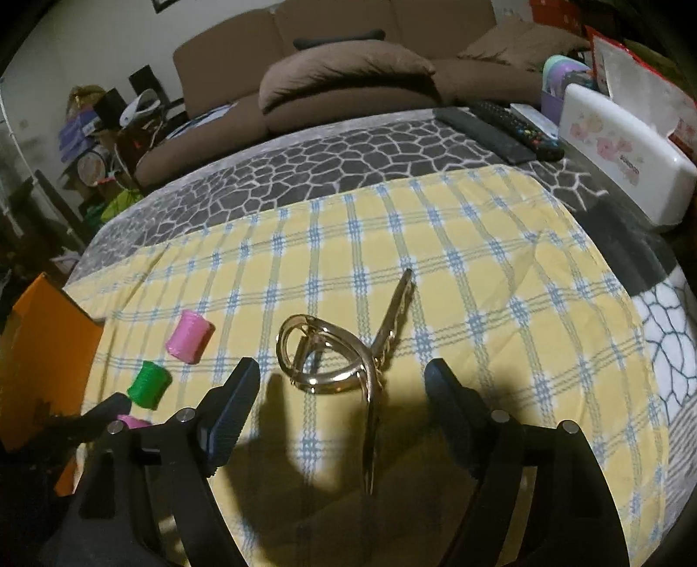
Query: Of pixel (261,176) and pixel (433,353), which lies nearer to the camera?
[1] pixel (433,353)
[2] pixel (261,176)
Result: [1] pixel (433,353)
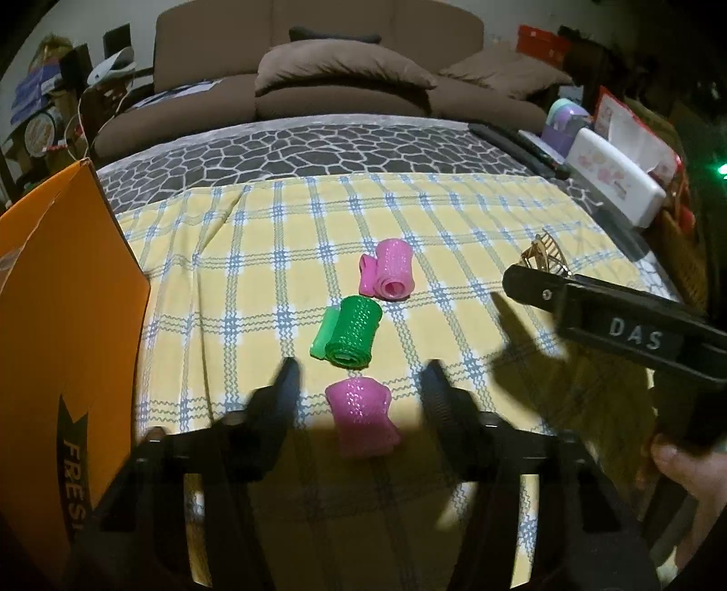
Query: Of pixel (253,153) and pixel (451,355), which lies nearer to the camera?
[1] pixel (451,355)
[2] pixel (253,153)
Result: [1] pixel (451,355)
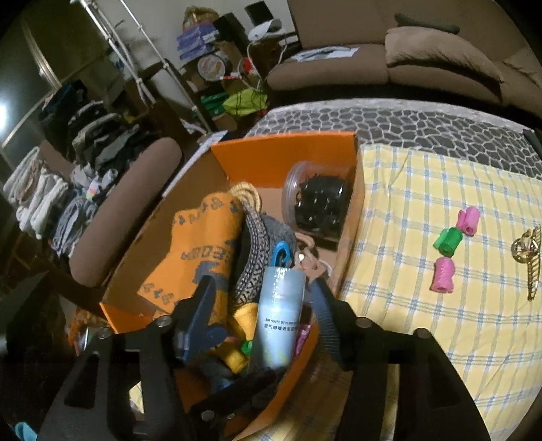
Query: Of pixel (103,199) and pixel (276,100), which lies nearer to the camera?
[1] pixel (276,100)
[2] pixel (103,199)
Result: [2] pixel (103,199)
